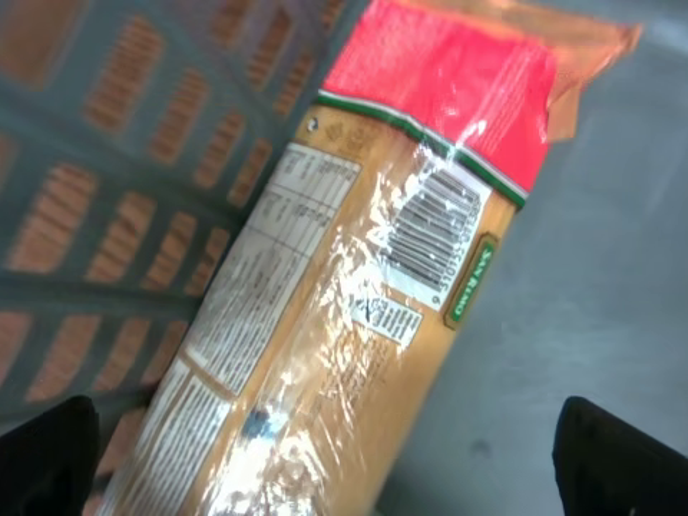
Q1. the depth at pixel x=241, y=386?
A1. roughly 14.5 centimeters

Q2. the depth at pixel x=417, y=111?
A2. roughly 14.6 centimeters

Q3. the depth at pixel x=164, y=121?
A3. roughly 11.7 centimeters

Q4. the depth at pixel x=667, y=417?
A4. roughly 16.8 centimeters

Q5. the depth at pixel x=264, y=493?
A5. roughly 13.8 centimeters

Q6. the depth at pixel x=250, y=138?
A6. roughly 15.4 centimeters

